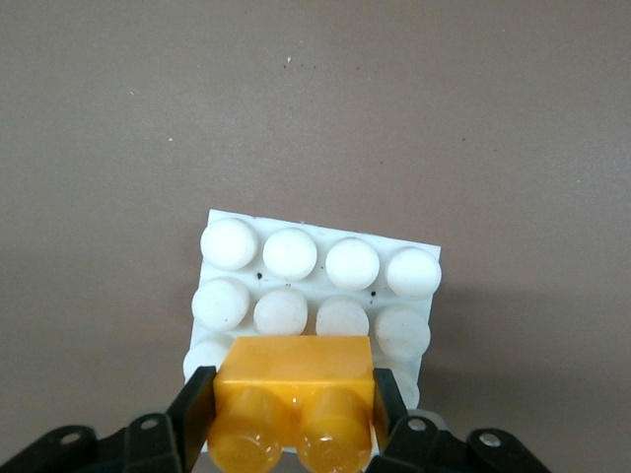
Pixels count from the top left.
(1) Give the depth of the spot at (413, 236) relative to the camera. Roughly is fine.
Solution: approximately 21 cm
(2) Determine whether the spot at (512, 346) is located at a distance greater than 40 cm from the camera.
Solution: no
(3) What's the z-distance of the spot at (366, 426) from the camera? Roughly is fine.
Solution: approximately 13 cm
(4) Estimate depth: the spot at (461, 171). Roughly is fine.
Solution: approximately 21 cm
